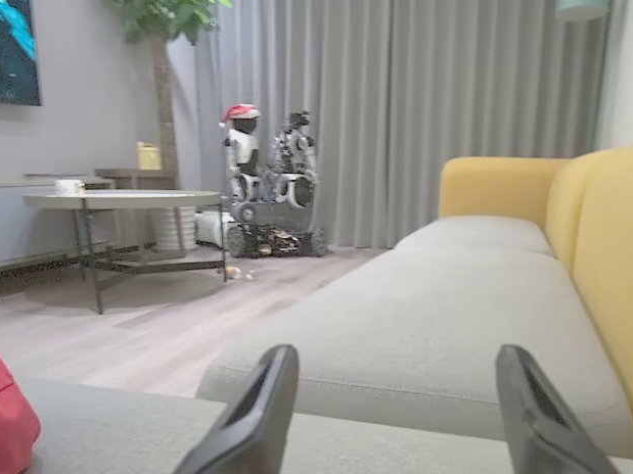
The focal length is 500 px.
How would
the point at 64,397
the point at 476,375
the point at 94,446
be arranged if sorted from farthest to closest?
1. the point at 476,375
2. the point at 64,397
3. the point at 94,446

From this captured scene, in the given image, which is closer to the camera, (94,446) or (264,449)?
(264,449)

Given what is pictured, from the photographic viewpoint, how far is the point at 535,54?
10.995 feet

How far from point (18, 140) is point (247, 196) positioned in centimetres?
143.4

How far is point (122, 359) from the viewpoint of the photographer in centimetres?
164.0

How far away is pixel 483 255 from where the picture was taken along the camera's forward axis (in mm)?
1351

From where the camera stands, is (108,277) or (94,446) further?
(108,277)

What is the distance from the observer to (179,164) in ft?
12.46

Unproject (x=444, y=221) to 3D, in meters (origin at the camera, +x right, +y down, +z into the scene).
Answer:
(0.633, -0.081, 2.484)

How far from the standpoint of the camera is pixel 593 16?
2.93m

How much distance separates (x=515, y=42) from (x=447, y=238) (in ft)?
7.40

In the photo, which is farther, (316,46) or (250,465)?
(316,46)

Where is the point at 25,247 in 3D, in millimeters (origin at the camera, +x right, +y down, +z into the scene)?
(-1307, 62, 2499)

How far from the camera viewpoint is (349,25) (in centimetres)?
379.8

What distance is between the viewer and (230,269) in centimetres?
284.4

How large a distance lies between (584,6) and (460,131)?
104.4 cm

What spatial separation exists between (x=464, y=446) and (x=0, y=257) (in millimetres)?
2509

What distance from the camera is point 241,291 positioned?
97.82 inches

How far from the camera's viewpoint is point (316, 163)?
364.4 centimetres

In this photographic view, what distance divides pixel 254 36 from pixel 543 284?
3.52 metres

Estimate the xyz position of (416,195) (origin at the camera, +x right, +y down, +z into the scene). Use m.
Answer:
(0.736, -0.302, 3.722)

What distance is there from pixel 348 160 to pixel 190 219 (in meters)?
1.20

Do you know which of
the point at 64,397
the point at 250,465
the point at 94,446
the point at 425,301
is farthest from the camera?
the point at 425,301
